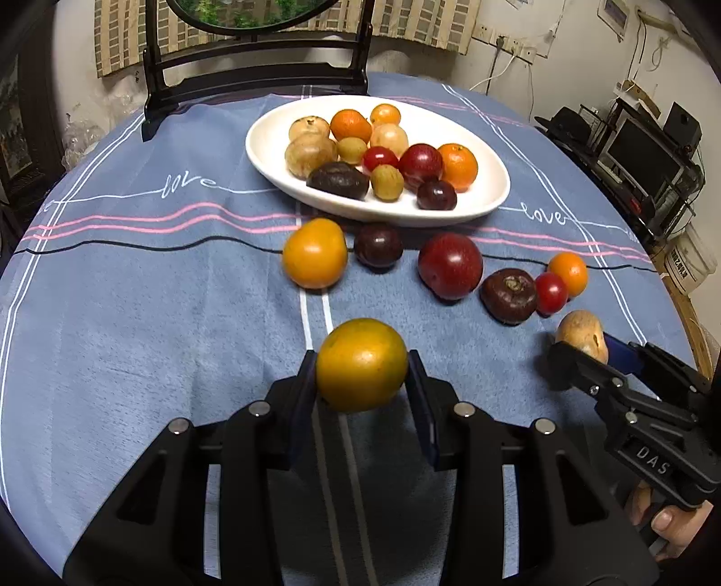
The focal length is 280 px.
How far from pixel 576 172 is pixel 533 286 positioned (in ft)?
1.339

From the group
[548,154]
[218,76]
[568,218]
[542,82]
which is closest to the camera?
[568,218]

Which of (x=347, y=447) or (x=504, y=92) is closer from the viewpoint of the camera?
(x=347, y=447)

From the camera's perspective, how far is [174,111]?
33.4 centimetres

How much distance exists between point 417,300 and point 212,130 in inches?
12.36

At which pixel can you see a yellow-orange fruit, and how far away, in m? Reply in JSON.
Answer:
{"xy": [361, 364], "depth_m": 0.098}

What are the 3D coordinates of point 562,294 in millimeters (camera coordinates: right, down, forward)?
(150, 6, 166)

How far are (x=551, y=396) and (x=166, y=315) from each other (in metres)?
0.251

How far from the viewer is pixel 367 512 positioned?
0.095m

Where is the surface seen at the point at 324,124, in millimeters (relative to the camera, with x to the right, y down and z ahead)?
(-35, -158, 236)

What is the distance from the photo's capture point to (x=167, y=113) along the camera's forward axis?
0.321 metres

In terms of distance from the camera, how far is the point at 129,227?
0.170 metres

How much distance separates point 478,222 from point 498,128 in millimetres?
292

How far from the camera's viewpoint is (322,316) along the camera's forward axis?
15.8 centimetres

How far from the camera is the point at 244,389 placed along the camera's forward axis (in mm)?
125

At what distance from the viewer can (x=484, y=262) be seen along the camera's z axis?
7.87 inches

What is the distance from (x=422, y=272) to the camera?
0.167 meters

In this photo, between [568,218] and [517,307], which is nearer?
[517,307]

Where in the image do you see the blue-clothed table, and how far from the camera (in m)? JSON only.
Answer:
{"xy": [134, 293], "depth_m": 0.141}
